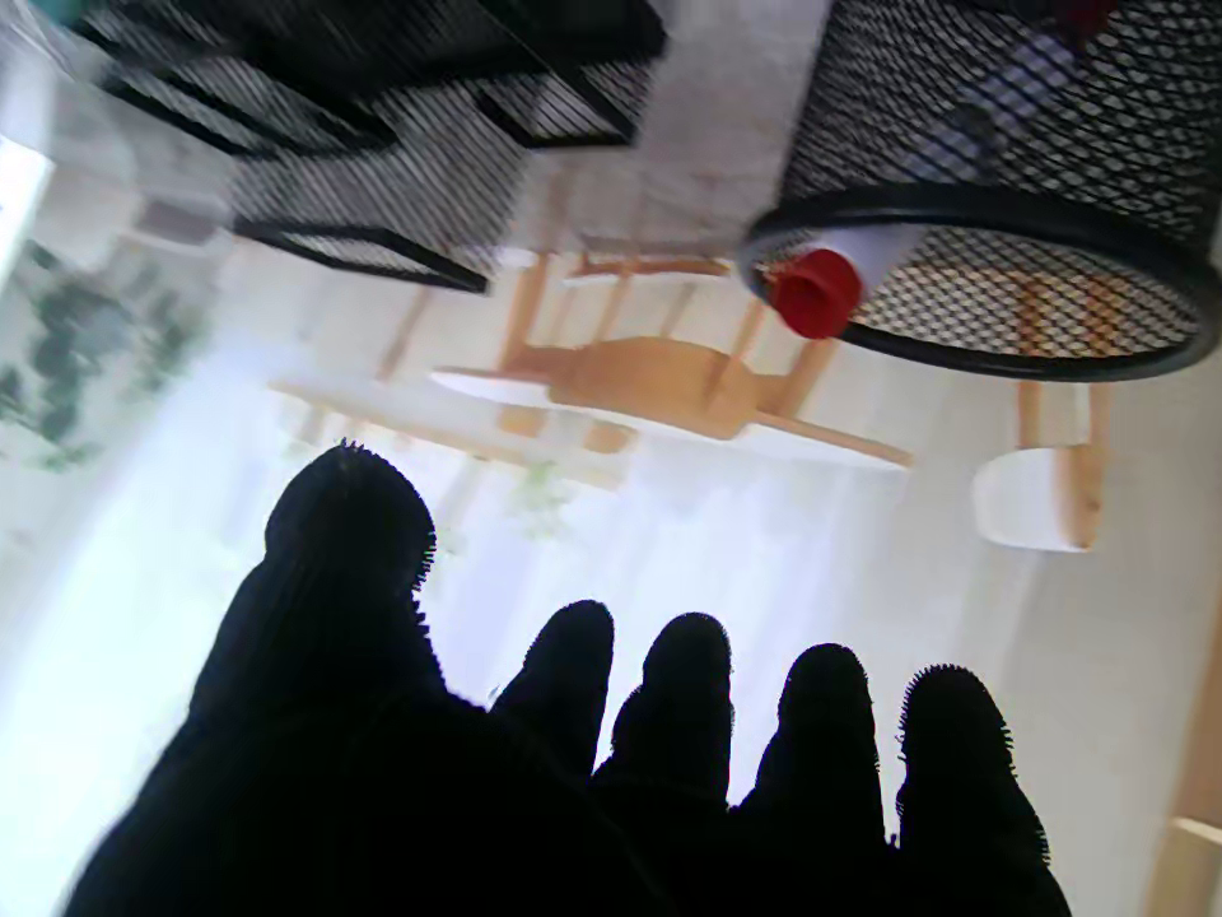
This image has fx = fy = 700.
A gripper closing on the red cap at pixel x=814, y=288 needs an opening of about 1.4 cm.
